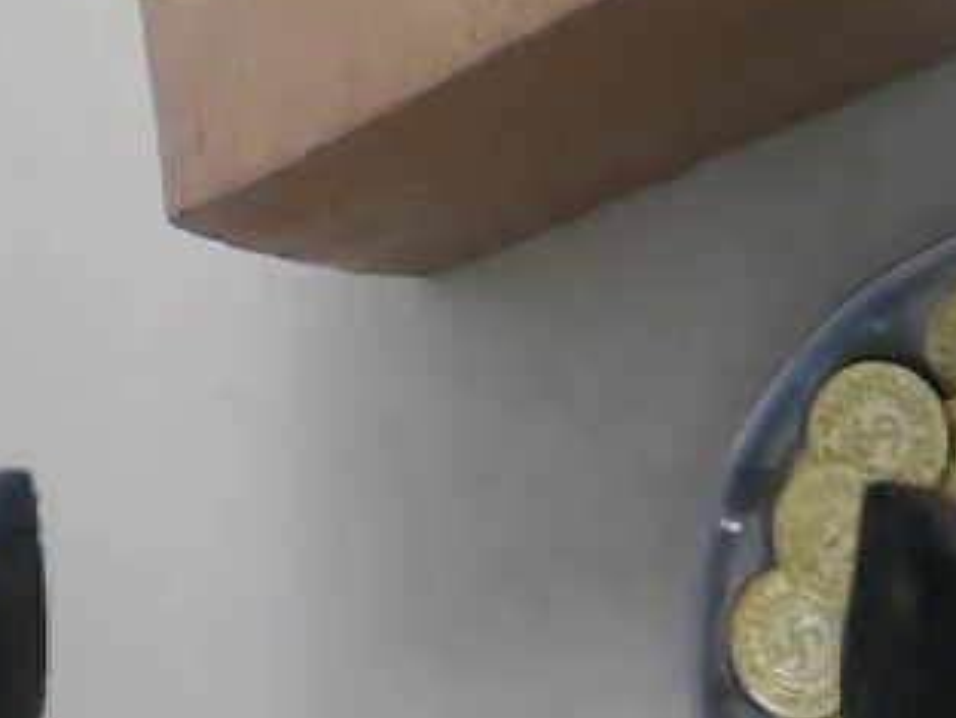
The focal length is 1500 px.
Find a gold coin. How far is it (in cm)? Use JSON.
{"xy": [875, 420], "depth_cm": 34.8}
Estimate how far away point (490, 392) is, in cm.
43.8
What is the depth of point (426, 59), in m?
0.33
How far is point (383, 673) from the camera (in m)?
0.45
